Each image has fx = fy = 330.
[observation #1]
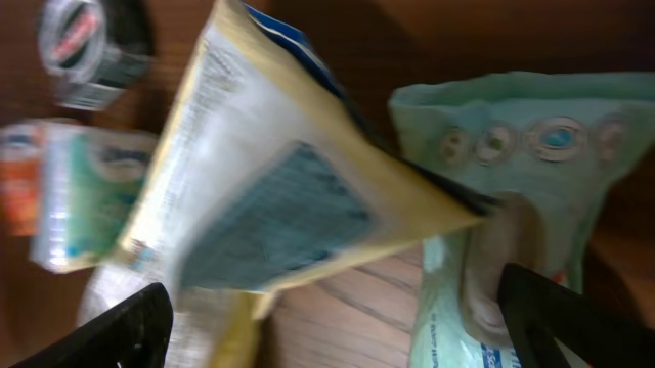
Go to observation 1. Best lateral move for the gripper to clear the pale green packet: right.
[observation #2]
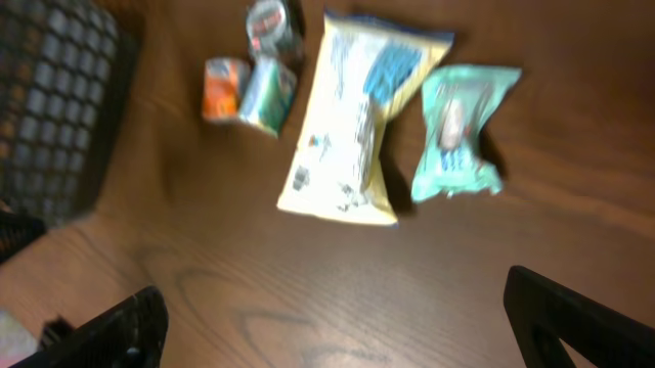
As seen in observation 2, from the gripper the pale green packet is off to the right.
